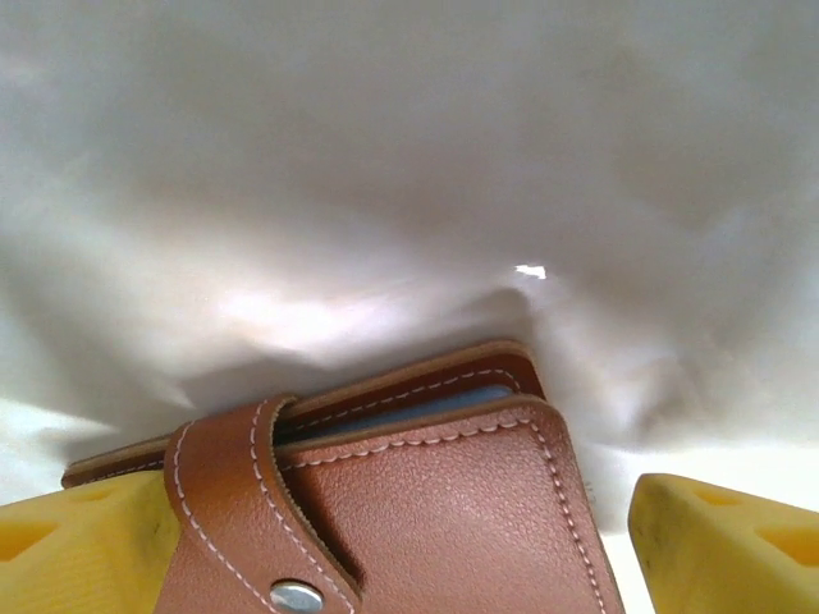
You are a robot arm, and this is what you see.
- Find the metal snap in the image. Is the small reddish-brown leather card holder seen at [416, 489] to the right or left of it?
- Right.
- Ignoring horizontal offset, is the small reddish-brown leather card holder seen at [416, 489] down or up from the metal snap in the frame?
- Up.
